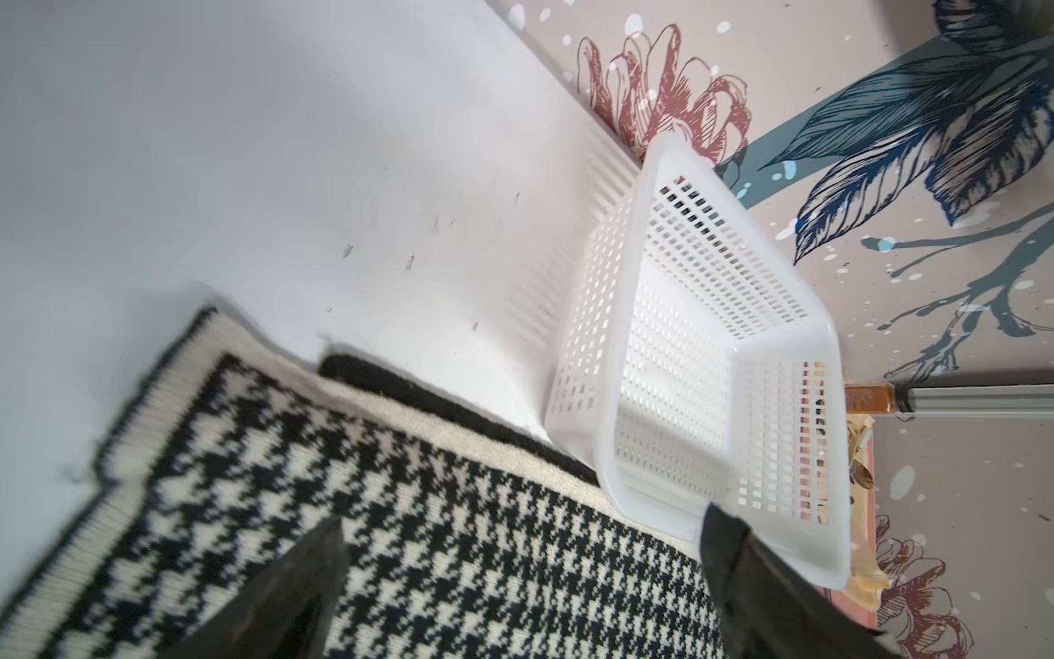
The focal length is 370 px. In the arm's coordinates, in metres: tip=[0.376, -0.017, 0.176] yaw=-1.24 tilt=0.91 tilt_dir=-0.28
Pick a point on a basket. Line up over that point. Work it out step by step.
Basket: pixel (697, 399)
Where the gripper would land: (366, 468)
Gap right in the image ≈ 0.351 m
Gap up in the image ≈ 0.044 m
Image right, in the arm's axes = (cos(yaw), sin(yaw)) = (cos(-1.24), sin(-1.24)) = (0.325, -0.946)
Image up, in the arm's axes = (-sin(yaw), cos(yaw)) = (0.946, 0.325)
Move = gap right × image right + gap up × image up = 0.351 × (0.325, -0.946) + 0.044 × (0.946, 0.325) = (0.156, -0.318) m
Target = tip + move = (0.376, -0.017) + (0.156, -0.318) = (0.532, -0.335) m
Length of the move = √(0.156² + (-0.318)²) = 0.354 m
Lined up before moving (within 0.02 m)? 0.354 ≥ 0.02, so no
